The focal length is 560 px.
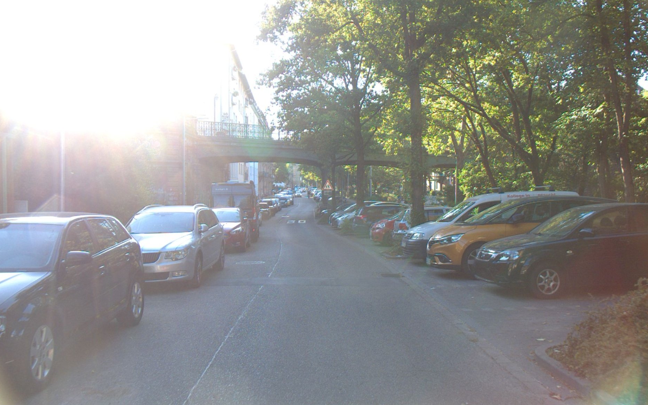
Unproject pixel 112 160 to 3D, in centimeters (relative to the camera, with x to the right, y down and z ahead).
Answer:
(-744, -140, 1990)

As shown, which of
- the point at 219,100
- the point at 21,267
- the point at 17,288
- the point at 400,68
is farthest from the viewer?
the point at 219,100

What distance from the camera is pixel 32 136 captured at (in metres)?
19.7

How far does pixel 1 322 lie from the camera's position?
14.2 feet

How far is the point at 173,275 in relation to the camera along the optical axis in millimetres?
9803

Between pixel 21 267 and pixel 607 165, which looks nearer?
pixel 21 267

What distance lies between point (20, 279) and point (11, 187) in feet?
39.0

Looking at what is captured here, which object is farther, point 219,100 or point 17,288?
point 219,100

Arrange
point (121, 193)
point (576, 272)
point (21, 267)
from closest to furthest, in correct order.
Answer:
point (21, 267)
point (576, 272)
point (121, 193)

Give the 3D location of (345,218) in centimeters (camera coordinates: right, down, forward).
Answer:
(111, 79, 2968)

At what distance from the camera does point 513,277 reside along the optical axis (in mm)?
9021

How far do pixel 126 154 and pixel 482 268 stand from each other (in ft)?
51.2

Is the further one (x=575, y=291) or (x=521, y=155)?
(x=521, y=155)

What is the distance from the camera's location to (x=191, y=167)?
1651 inches

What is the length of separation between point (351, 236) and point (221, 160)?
28.4 m

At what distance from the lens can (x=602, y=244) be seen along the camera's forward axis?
9066 mm

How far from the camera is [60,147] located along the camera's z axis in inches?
781

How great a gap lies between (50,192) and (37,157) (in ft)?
4.01

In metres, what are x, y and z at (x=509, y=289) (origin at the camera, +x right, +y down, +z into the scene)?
(3.31, 1.47, 10.03)

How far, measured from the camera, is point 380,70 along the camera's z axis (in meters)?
20.4

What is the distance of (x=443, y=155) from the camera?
61944mm

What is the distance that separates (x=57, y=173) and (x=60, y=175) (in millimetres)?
661

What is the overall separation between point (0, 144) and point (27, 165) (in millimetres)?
4387
